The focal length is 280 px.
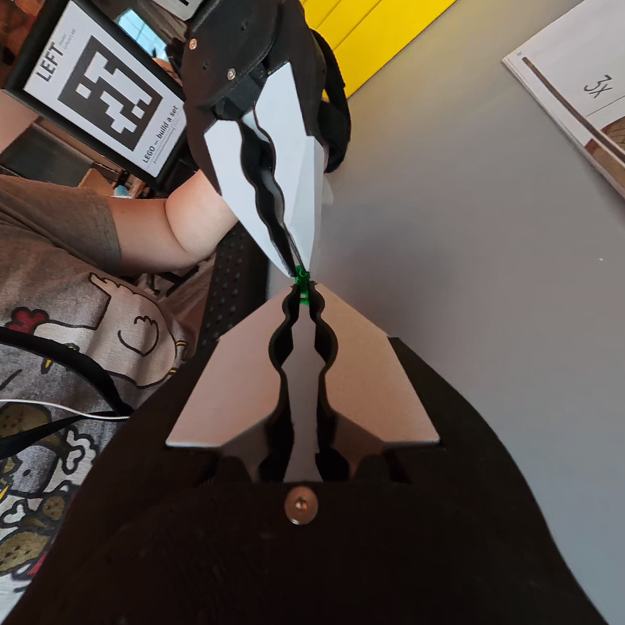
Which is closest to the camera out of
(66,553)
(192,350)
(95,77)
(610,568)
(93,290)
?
(66,553)

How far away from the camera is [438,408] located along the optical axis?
0.073m

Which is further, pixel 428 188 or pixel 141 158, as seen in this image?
pixel 141 158

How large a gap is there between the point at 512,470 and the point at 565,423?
75 mm

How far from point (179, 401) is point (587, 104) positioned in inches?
9.44

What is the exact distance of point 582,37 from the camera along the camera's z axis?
0.556 feet

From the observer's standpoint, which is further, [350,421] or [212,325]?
[212,325]

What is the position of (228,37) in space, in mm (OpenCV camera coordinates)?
(-46, -150, 150)

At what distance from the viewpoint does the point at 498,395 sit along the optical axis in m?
0.128

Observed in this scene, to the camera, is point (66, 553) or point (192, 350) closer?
point (66, 553)

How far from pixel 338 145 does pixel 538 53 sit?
153mm

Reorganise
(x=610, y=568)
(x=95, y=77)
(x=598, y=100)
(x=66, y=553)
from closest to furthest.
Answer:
1. (x=66, y=553)
2. (x=610, y=568)
3. (x=598, y=100)
4. (x=95, y=77)

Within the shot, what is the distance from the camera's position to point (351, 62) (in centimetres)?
31.3

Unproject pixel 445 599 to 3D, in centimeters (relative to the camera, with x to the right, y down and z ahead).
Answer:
(1.9, 4.1, 4.1)

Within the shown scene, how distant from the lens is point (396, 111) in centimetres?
26.7

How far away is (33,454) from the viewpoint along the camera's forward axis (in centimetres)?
19.5

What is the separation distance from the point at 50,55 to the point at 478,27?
777 millimetres

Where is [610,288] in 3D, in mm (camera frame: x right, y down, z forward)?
(122, -10, 117)

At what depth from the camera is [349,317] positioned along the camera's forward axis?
10.7 centimetres

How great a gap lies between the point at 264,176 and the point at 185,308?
2257 millimetres

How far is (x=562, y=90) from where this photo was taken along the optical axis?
0.165 m

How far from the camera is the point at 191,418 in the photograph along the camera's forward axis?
2.74 inches

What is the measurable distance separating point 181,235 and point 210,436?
37.6 cm
